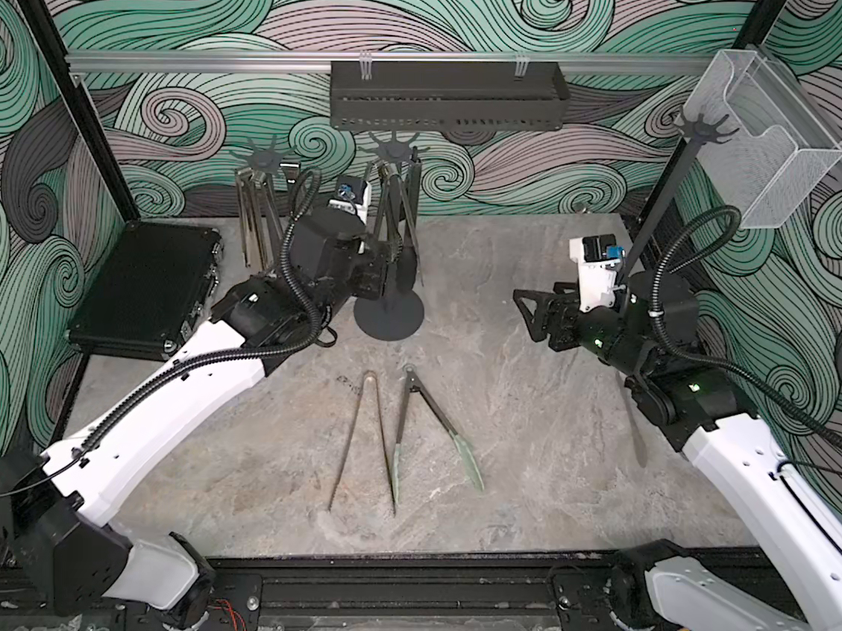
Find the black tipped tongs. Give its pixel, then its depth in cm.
(408, 259), 86.5 cm
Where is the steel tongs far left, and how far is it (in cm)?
(251, 180), 73.3 cm
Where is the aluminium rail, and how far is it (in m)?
(80, 65), 0.965 m
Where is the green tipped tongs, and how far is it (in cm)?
(411, 381), 96.0 cm
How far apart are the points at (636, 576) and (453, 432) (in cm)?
32.1
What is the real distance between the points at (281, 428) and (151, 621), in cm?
31.5
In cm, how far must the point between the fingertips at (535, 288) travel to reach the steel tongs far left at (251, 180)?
41.9
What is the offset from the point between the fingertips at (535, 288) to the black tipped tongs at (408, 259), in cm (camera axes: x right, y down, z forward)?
-17.0, -4.2, 10.6
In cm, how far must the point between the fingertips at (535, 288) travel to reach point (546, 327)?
9.3
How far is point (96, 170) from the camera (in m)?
1.132
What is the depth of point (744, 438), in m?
0.495
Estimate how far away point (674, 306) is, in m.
0.534
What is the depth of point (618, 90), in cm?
103.5
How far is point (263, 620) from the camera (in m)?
0.743
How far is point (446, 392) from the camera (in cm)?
96.4
